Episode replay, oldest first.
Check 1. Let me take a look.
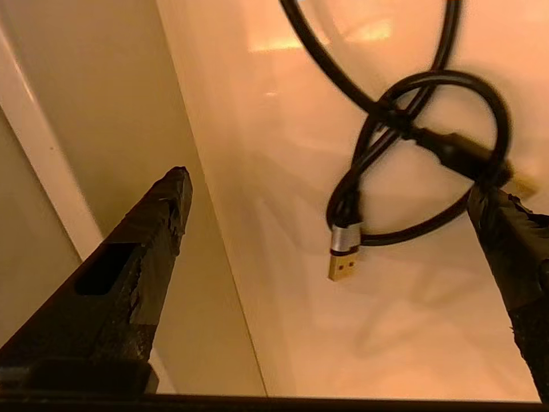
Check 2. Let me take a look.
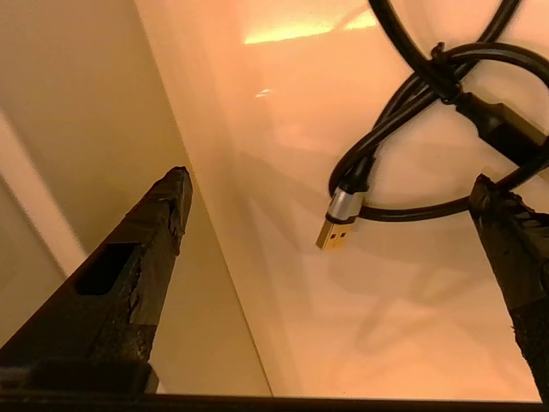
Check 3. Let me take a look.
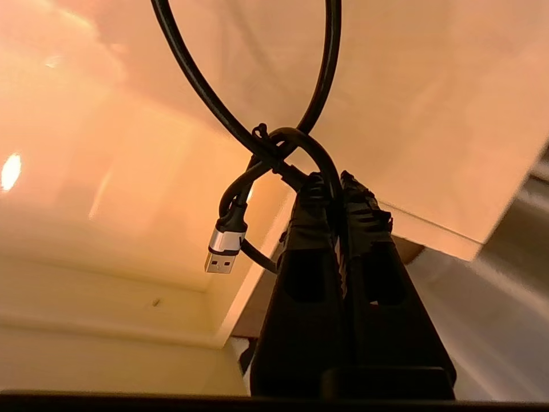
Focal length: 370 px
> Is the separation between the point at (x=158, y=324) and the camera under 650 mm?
Yes
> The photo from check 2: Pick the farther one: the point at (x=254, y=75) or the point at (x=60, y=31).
The point at (x=254, y=75) is more distant.
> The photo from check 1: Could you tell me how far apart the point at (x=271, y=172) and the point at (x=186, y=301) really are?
About 66 mm, straight-line.
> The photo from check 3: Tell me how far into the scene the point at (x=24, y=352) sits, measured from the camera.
I'd estimate 264 mm.
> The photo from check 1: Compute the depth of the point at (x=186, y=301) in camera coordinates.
The depth is 159 mm.
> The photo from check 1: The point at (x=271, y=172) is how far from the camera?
About 162 mm.
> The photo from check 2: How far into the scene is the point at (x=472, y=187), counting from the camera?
126 mm from the camera.
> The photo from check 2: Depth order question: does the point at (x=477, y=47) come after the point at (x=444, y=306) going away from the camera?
No
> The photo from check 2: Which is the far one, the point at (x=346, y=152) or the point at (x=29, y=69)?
My answer is the point at (x=346, y=152).
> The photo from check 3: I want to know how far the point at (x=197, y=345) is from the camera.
Maybe 331 mm.
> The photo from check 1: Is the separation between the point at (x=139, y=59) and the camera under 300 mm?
Yes
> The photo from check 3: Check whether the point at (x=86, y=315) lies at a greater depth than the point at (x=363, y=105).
Yes
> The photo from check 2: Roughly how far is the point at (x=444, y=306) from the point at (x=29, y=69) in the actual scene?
Best guess: 179 mm.
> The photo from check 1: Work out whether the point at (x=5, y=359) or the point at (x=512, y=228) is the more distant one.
It's the point at (x=512, y=228).
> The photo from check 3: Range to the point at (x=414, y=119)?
About 217 mm.
